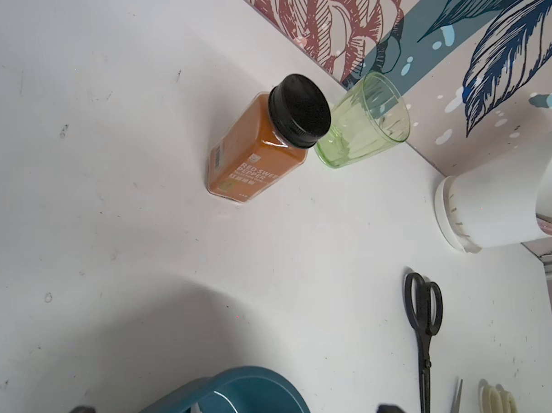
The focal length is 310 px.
how wide the orange spice jar @ (x=283, y=122) is? In cm, please.
Answer:
around 5.4 centimeters
closer one? the scissors @ (x=422, y=308) / the orange spice jar @ (x=283, y=122)
Answer:
the orange spice jar
What's the span of the orange spice jar @ (x=283, y=122) along its longest direction? In cm, please.
Answer:
around 10.6 centimeters
